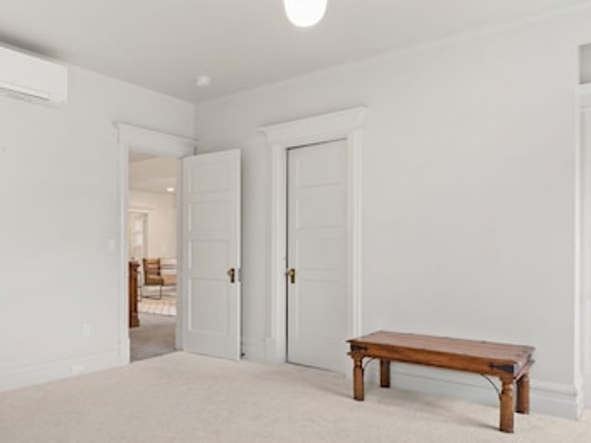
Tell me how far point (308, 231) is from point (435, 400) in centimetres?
177

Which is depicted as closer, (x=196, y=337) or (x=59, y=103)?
(x=59, y=103)

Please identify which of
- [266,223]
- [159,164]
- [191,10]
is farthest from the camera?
[159,164]

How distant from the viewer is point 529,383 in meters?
3.53

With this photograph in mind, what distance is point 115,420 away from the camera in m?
2.99

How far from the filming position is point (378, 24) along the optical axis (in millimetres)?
3704

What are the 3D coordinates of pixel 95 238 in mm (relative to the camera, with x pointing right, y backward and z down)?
(-1820, -4279, 154)

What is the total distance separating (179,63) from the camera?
422 centimetres

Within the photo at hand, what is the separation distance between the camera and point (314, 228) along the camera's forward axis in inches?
183

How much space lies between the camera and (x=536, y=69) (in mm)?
3703

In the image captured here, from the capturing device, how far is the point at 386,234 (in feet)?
13.7

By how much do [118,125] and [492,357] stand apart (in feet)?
11.7

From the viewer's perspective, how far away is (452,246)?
154 inches

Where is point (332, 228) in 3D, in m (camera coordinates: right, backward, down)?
(0.30, -4.56, 0.07)

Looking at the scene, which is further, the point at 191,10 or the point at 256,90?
the point at 256,90

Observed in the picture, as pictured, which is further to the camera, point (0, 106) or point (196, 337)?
point (196, 337)

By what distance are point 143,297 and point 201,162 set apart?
6.80 meters

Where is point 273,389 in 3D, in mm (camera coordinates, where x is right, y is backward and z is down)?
(-188, -3826, 1315)

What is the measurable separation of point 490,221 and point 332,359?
1.76 meters

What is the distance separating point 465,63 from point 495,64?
0.21 m

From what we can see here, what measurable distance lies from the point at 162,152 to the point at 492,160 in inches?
119

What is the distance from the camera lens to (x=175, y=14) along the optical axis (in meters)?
3.34

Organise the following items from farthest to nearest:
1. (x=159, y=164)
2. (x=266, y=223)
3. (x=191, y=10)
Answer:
(x=159, y=164) → (x=266, y=223) → (x=191, y=10)
